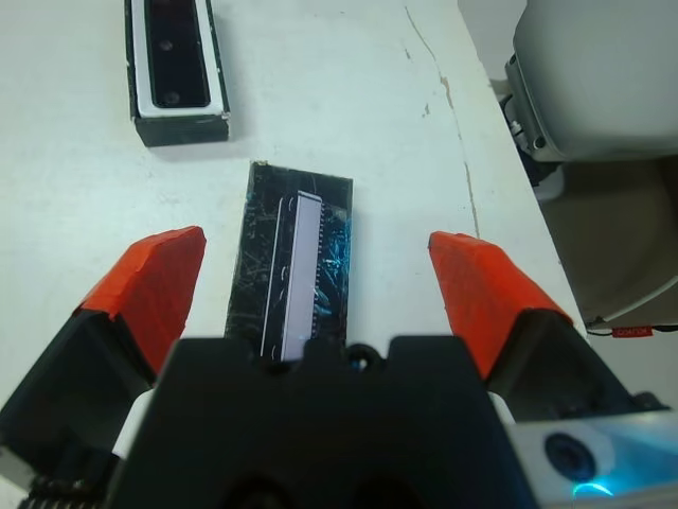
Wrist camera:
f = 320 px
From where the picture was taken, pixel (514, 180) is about 22.3 cm away.
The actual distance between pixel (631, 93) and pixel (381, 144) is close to 15.7 cm.
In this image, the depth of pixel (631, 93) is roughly 19.1 cm.
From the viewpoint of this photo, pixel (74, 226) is 16.6 cm away.
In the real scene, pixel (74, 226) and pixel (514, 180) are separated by 27.3 cm, point to point.
